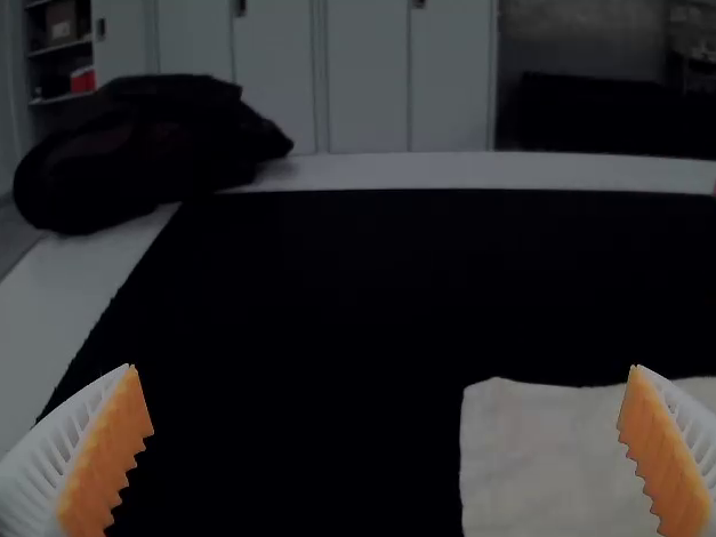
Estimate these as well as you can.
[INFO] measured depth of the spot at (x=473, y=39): 3.3m
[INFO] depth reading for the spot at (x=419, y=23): 3.2m
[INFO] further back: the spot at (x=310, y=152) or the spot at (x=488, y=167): The spot at (x=310, y=152)
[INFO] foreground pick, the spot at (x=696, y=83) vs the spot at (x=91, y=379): The spot at (x=91, y=379)
